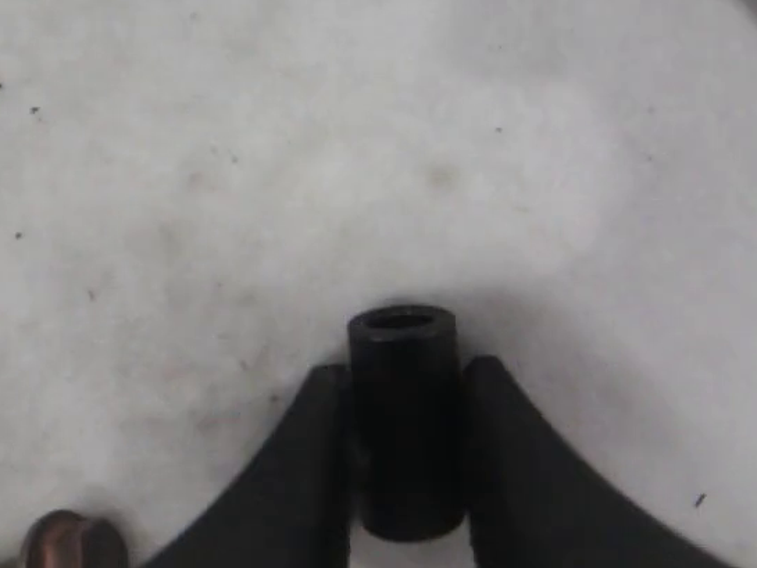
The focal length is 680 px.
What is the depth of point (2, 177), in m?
0.109
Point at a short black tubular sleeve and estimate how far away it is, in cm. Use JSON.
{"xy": [404, 439], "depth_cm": 10.3}
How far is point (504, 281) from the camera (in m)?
0.116
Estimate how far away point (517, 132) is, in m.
0.114
